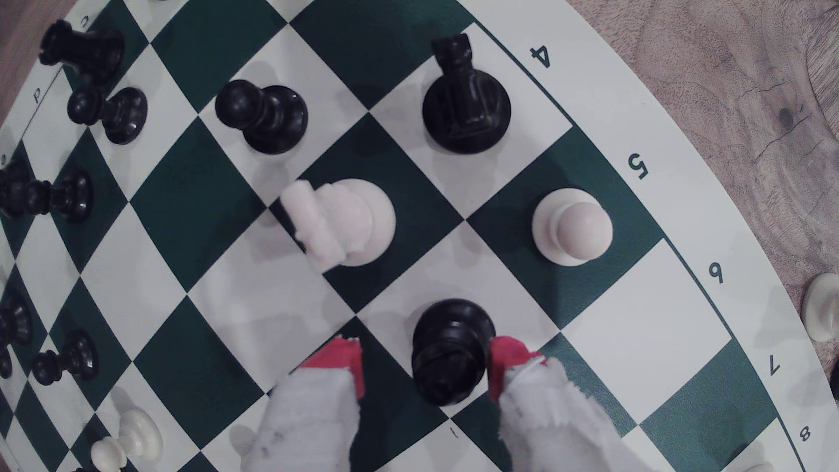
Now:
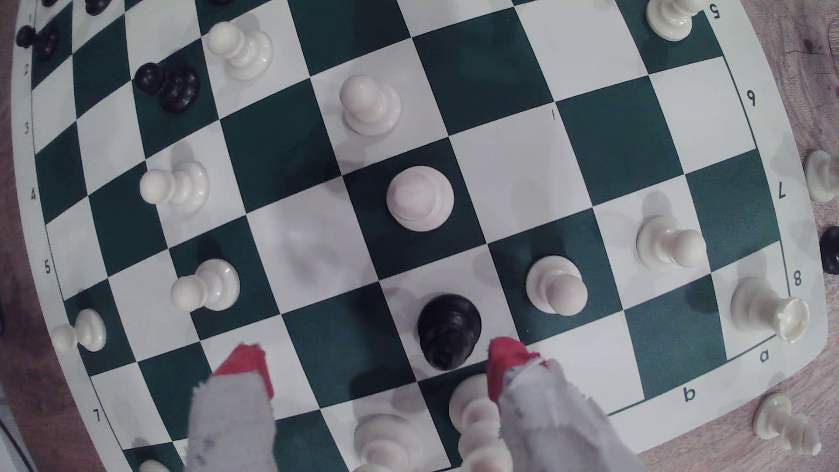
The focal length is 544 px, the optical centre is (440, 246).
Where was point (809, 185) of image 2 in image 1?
[808, 331]
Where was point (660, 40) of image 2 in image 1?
[565, 269]
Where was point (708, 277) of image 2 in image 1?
out of view
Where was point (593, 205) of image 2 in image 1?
out of view
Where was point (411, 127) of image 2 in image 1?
out of view
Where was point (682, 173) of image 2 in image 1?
[634, 425]
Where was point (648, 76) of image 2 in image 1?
[559, 333]
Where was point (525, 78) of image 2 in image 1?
[403, 403]
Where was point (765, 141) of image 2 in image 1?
[743, 320]
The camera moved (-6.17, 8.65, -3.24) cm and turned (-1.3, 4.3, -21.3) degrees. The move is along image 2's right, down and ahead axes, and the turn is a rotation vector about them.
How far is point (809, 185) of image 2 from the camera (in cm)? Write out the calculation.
Match in image 1: (808, 331)
Lens distortion: too large to triangulate
Depth by eye: about 16.6 cm
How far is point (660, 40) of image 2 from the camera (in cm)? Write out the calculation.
Match in image 1: (565, 269)
Lens distortion: too large to triangulate
Depth by eye: about 16.6 cm
